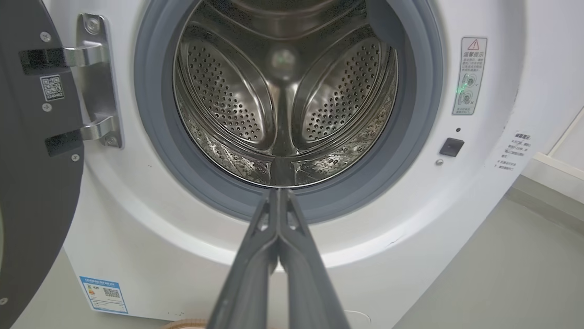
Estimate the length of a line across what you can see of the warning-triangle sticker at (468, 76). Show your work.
True span ≈ 8.1 cm
Edges: (464, 114), (474, 37)
Span in pixels = √((474 - 464)² + (114 - 37)²) = 78 px
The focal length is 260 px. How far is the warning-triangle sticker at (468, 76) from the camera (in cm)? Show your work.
Distance from the camera = focal length · true span / span in pixels = 260 · 8.1 / 78 = 27.0 cm
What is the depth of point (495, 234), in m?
1.019
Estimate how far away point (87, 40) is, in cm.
25.1
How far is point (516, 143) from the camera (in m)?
0.292
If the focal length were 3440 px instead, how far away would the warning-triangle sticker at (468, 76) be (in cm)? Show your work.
Distance from the camera = focal length · true span / span in pixels = 3440 · 8.1 / 78 = 357.2 cm
